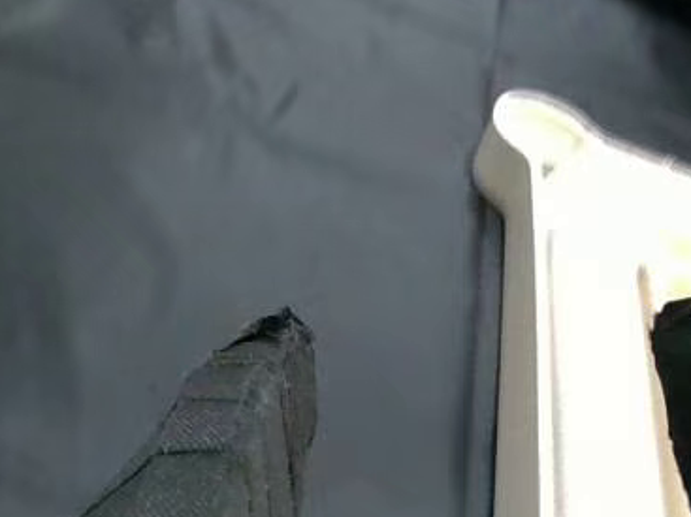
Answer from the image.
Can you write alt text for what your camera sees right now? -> A dark, worn-tipped gripper finger points up over a smooth grey surface, beside a brightly lit cream-coloured piece.
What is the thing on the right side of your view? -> It's a pale, hard-looking piece with a rounded corner and raised edges, but I can't tell exactly what it's for.
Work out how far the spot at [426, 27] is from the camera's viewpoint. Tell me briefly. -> The distance between the lens and the spot at [426, 27] is 19.8 inches.
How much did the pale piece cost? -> I can't tell that from a photo.
